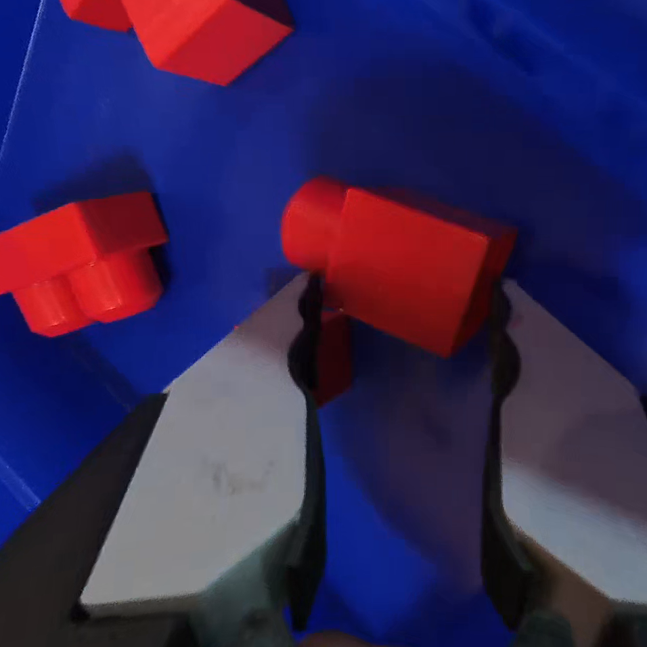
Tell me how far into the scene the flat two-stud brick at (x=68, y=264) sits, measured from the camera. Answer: 19.4 centimetres
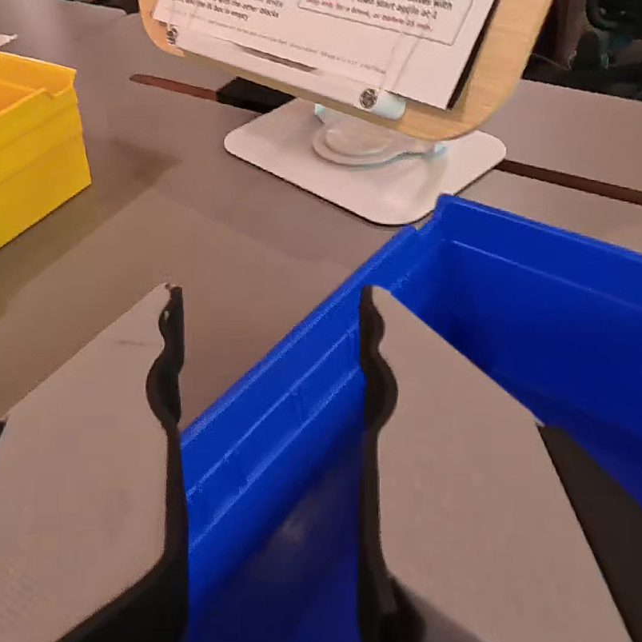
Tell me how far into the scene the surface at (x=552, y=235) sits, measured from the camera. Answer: 34.0 centimetres
